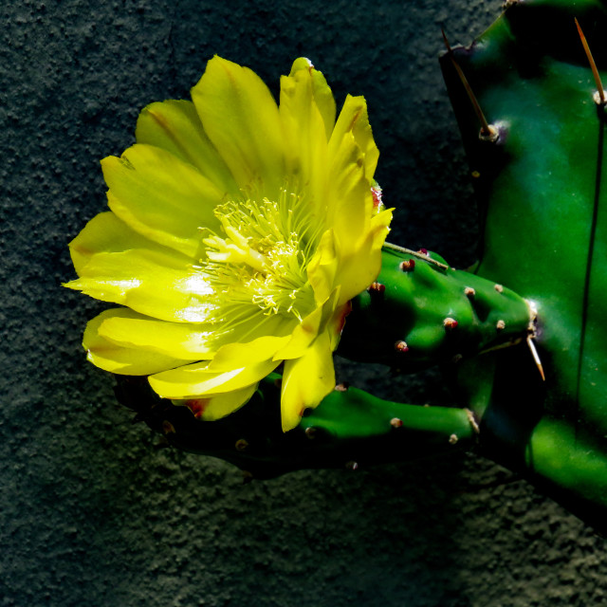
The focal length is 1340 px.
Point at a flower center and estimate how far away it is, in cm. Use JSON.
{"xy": [261, 259], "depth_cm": 29.1}
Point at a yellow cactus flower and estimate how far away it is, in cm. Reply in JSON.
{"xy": [234, 242], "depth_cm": 29.0}
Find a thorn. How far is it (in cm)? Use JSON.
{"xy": [478, 111], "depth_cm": 30.7}
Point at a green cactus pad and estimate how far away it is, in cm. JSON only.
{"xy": [430, 315], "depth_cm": 27.6}
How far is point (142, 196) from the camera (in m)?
0.295
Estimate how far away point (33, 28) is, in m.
0.345
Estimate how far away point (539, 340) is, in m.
0.306
